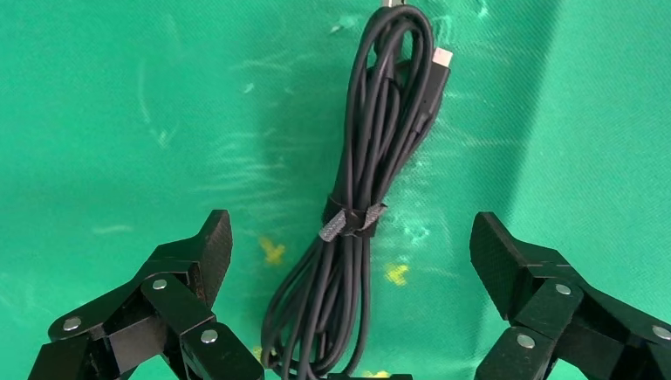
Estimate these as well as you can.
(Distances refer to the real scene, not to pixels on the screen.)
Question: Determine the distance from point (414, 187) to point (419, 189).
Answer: 0.003 metres

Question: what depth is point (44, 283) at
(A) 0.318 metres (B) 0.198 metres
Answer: B

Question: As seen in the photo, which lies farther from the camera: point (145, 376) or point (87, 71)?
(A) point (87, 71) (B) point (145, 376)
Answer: B

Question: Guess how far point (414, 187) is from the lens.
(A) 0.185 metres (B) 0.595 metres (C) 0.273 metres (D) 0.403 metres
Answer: A

